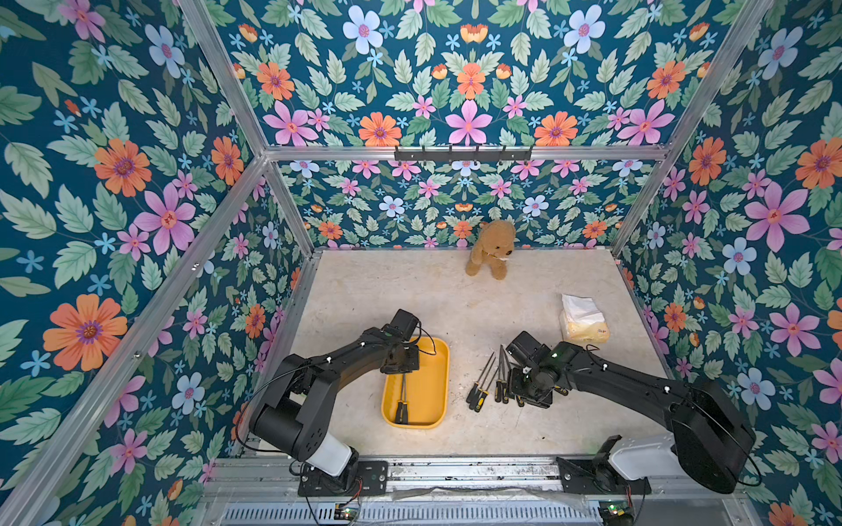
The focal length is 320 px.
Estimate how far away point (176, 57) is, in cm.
67.6
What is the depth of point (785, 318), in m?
0.655
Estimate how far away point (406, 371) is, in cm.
82.3
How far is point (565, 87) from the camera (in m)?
0.826
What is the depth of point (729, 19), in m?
0.725
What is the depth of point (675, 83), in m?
0.822
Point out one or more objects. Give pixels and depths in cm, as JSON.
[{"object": "brown teddy bear", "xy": [494, 247], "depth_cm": 101.8}, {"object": "white ventilation grille", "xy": [233, 514], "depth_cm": 71.4}]
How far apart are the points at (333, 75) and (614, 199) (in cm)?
93.3
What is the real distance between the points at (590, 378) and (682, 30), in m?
0.815
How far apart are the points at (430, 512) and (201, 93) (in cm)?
108.7
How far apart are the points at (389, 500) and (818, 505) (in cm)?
83.1
